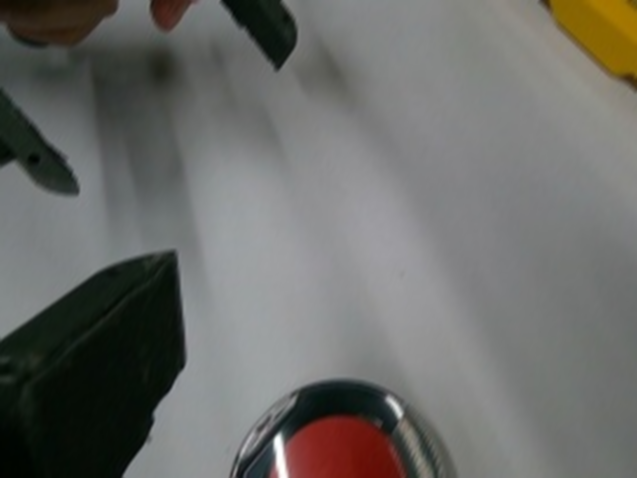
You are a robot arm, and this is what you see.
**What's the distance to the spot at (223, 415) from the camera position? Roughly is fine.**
Its depth is about 173 millimeters.

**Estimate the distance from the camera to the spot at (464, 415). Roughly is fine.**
Its depth is about 157 millimeters.

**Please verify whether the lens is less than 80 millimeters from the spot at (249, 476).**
Nope.

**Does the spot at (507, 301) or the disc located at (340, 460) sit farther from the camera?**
The farther one is the spot at (507, 301).

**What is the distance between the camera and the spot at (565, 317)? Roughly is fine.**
I'd say 167 millimeters.

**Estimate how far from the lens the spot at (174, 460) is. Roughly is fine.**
The depth is 168 millimeters.

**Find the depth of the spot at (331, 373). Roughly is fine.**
Around 173 millimeters.

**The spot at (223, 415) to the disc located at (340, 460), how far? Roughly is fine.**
44 millimeters or so.

